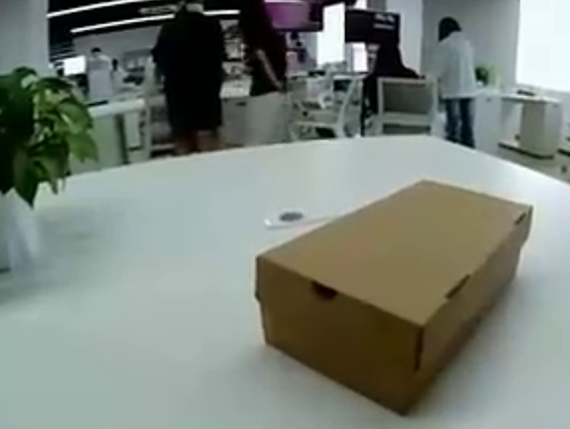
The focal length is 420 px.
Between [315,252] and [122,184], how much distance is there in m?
0.736

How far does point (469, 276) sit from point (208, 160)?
0.904 meters

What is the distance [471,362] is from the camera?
33.6 centimetres

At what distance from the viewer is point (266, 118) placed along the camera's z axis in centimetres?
311.3

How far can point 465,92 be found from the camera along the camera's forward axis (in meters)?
3.491

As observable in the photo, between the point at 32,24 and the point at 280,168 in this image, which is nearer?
the point at 280,168

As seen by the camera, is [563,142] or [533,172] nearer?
[533,172]

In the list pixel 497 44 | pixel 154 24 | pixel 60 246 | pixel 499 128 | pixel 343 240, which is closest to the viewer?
pixel 343 240

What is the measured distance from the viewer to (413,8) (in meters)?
6.244

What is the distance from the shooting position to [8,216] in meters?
0.539

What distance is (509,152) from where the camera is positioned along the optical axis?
4.538m

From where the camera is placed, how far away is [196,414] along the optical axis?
0.304 m

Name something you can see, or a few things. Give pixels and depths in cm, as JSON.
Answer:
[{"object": "closed brown cardboard shoe box", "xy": [393, 282], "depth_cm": 30.2}]

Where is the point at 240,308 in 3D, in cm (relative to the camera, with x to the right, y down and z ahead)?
(-4.9, 9.9, 44.6)

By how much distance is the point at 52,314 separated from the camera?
44.7 cm

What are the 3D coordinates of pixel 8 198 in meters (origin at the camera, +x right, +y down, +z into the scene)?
(-0.411, -0.036, 0.530)

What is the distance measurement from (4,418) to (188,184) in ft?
2.193

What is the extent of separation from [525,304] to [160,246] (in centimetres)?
49.7
